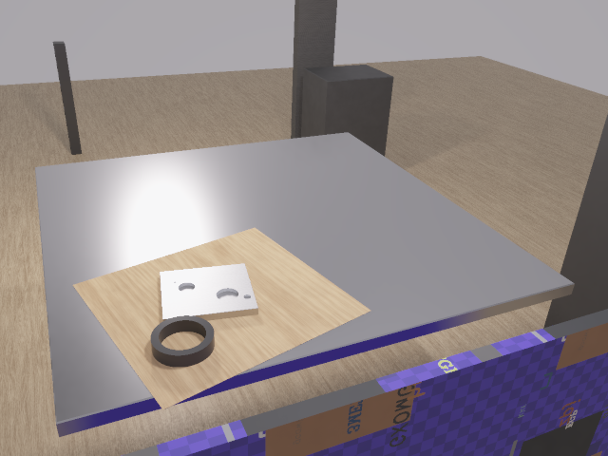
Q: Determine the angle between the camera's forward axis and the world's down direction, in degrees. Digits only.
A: 62
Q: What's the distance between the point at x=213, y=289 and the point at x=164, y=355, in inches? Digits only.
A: 7.8
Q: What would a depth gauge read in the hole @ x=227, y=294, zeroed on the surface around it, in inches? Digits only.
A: 0.3
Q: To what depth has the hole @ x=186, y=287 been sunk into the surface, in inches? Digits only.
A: 0.3
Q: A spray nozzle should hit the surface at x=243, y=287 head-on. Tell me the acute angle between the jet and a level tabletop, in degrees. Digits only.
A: 90
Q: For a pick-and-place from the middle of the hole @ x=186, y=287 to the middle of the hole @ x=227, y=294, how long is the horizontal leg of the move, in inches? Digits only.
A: 3.2
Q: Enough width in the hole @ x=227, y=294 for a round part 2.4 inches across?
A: No
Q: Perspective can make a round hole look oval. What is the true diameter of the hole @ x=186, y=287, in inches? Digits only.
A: 1.2
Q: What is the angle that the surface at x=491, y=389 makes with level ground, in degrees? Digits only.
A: 90
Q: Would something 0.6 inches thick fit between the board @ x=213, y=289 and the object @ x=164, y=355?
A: No
